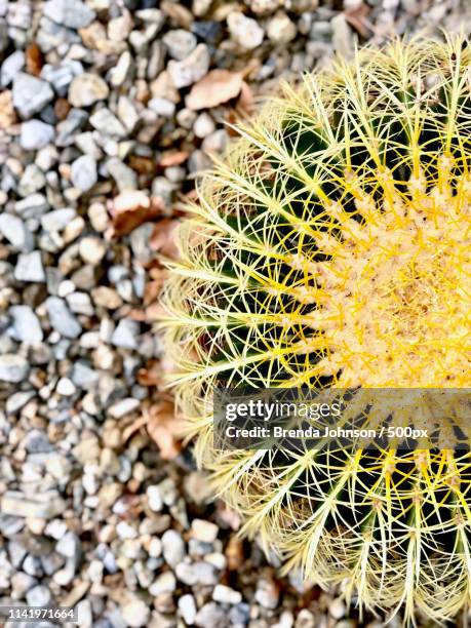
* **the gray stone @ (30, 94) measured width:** 23 mm.
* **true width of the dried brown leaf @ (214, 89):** 19 mm.
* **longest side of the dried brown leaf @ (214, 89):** 38 mm.
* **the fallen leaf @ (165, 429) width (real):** 20 mm.
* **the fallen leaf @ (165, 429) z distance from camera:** 664 mm.
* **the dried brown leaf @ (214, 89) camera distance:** 677 mm.
